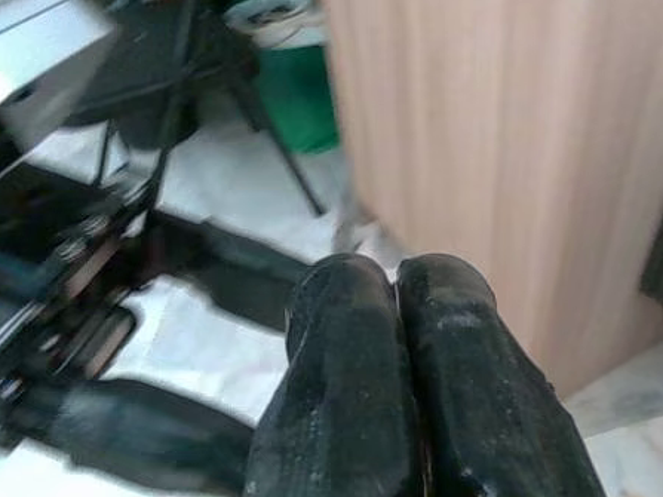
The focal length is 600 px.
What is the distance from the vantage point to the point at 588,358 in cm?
86.4

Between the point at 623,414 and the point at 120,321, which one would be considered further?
the point at 623,414

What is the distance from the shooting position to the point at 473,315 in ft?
0.235

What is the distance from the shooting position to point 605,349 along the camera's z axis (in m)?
0.876

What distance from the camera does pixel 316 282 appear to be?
85 millimetres

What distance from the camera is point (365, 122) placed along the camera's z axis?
1018 mm

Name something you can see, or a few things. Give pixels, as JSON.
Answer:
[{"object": "green bin", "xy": [291, 63]}]

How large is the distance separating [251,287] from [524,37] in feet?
1.557

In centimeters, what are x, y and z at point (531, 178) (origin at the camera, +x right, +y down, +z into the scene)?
(21.7, -7.6, 63.6)

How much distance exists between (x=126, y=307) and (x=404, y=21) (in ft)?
2.210

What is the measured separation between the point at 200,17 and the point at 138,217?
954mm

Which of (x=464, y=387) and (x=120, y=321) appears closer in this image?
(x=464, y=387)

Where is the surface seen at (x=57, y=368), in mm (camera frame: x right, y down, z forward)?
(-65, 29, 144)

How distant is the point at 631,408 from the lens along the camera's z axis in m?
0.903

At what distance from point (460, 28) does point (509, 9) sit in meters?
0.096

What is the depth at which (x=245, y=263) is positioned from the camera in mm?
169

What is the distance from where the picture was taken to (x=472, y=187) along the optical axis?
0.775 meters
